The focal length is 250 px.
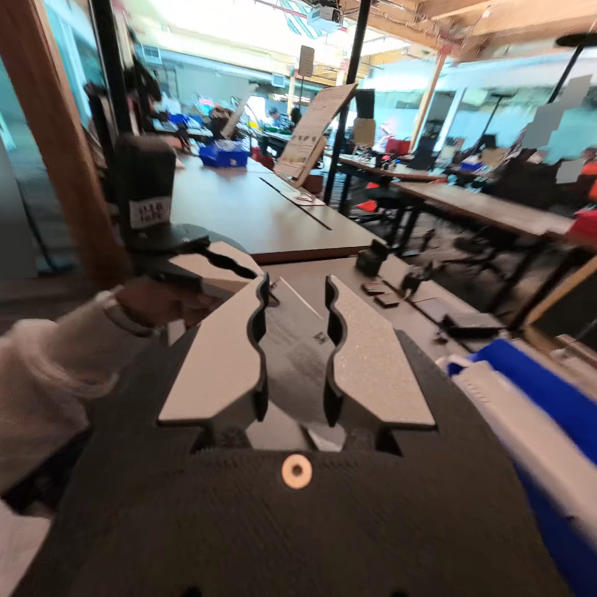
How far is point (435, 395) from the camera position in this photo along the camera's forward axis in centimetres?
6.9

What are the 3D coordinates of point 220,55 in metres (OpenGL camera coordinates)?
(-1.510, 4.692, -4.837)

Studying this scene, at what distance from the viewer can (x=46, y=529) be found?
0.219 m

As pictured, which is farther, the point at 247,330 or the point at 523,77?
the point at 523,77

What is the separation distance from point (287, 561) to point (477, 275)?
2.909 meters

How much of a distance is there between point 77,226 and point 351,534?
6.500 feet

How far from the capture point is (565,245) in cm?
335.9

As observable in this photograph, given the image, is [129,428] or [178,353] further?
[178,353]

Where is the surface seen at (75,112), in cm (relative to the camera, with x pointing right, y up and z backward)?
(-114.2, 95.1, -128.0)

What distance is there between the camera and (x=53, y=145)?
1.240 meters

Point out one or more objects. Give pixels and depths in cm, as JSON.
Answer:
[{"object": "blue bin", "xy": [555, 407], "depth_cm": 37.8}]

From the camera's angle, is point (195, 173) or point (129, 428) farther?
point (195, 173)

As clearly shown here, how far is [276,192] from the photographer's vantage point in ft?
4.456

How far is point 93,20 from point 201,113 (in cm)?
545.8

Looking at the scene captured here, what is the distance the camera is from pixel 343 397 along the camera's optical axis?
0.230 feet

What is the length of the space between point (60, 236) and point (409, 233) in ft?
10.384

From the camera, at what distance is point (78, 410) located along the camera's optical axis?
11.19 inches

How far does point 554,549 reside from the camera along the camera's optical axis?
24.0 cm
